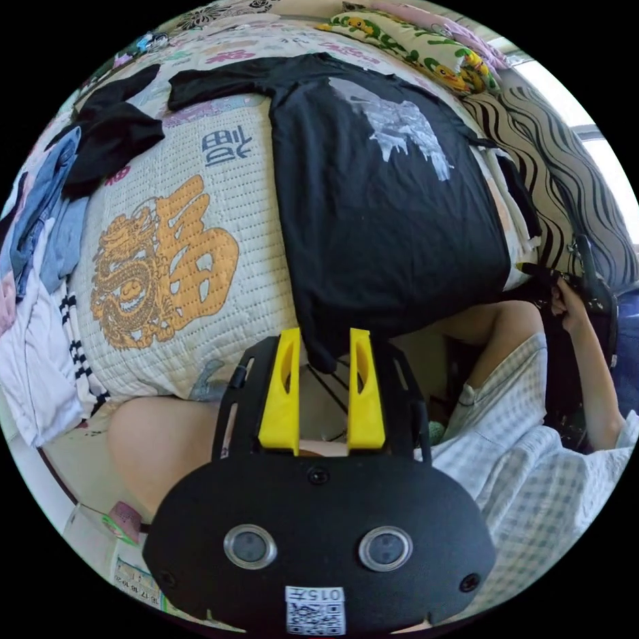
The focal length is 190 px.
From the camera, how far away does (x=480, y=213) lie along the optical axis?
12.62 inches

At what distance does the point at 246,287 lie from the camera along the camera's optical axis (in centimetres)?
20.0

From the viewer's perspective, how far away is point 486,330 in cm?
38.3

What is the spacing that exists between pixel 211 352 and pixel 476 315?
1.930 ft

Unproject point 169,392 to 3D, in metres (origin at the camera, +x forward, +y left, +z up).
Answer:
(0.189, 0.193, -0.091)

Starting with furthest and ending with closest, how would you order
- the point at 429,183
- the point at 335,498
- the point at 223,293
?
the point at 429,183, the point at 223,293, the point at 335,498

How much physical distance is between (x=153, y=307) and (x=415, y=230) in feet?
1.240

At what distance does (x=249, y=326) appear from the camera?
20.3 cm

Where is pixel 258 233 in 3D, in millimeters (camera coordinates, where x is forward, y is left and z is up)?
(205, 71, 101)

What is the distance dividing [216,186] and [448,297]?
1.342ft

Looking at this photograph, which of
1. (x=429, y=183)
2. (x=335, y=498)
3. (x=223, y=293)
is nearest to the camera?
(x=335, y=498)

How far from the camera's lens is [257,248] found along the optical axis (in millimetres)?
205

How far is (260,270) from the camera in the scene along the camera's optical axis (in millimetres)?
205

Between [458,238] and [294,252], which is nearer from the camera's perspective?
[294,252]

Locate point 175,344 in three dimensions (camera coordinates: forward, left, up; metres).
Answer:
(0.181, 0.163, -0.027)

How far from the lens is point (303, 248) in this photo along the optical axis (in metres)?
0.216

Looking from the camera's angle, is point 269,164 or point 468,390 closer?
point 269,164

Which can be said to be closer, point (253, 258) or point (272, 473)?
point (272, 473)

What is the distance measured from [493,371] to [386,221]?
35.7cm

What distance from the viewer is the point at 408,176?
0.851 feet

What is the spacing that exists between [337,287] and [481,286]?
357 millimetres

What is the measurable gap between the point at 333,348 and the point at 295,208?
186 millimetres

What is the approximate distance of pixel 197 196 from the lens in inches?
7.13
